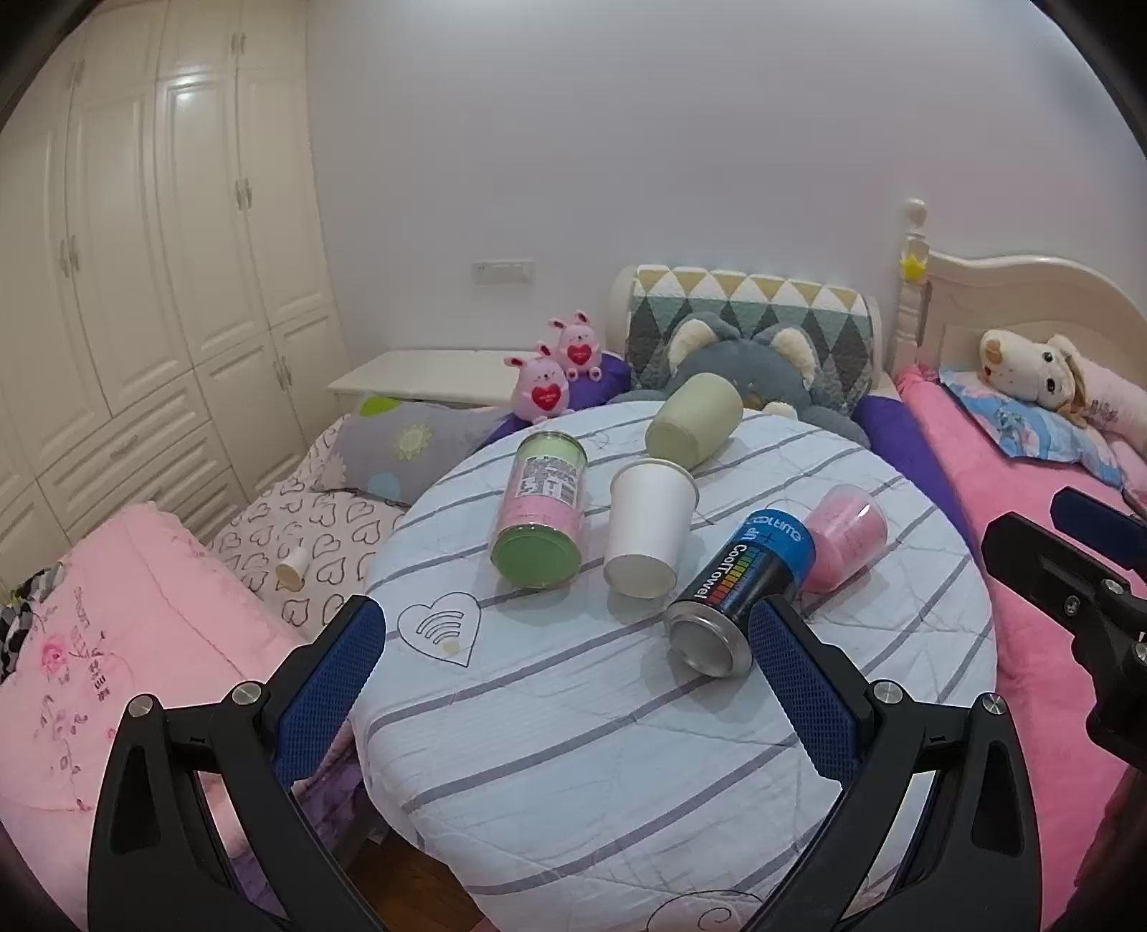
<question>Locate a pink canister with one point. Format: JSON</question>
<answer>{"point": [842, 535]}</answer>
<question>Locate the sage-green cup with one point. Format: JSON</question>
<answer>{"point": [693, 421]}</answer>
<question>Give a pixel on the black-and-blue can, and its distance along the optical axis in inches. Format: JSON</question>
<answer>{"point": [738, 592], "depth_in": 9}</answer>
